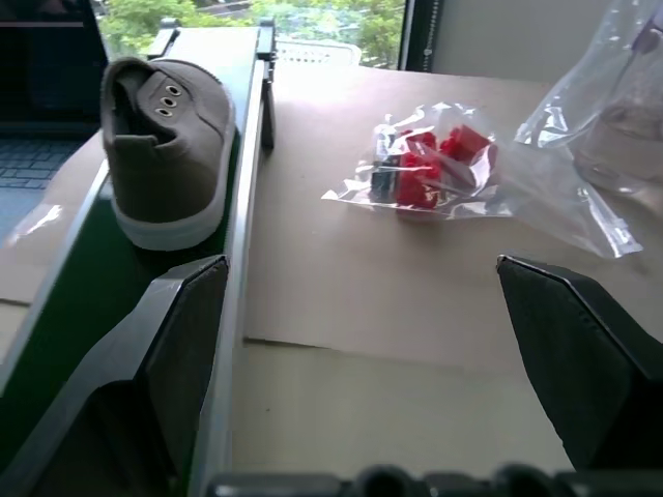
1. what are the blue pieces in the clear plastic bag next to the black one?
they're red, not blue
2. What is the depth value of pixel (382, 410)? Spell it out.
Eight inches.
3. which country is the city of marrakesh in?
morocco
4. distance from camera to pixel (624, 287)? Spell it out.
Ten inches.
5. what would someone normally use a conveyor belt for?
moving items along
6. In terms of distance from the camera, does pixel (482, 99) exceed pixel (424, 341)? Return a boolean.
True
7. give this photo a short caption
robot gripper beside a conveyor and bagged items
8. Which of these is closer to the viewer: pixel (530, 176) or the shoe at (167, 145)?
The shoe at (167, 145).
